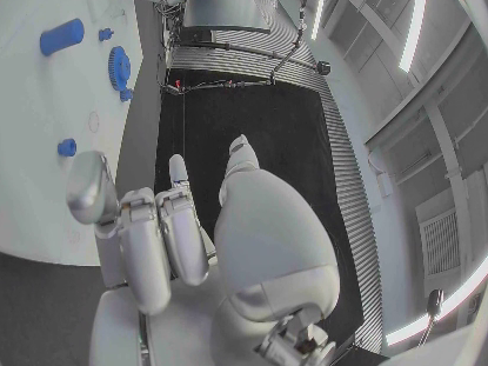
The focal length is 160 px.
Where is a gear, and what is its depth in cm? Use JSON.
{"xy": [118, 67], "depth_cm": 20.3}
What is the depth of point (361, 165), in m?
1.34
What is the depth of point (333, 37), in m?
2.33
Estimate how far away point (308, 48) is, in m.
1.88
